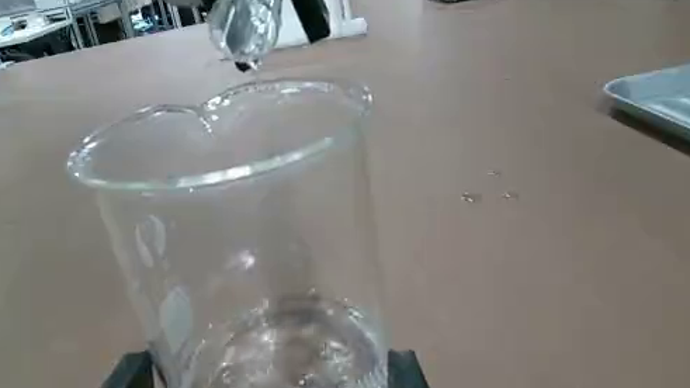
How much more must the gripper move forward for its fingers to be level with the test tube near <246, 11>, in m? Number only. -> 0.100
How much up-down offset separates the test tube near <246, 11> from the TCP's approach line in the tool frame, in m? Number only. Positive means down. -> -0.116
Does the test tube near <246, 11> lie left or right of the jaws? -> left
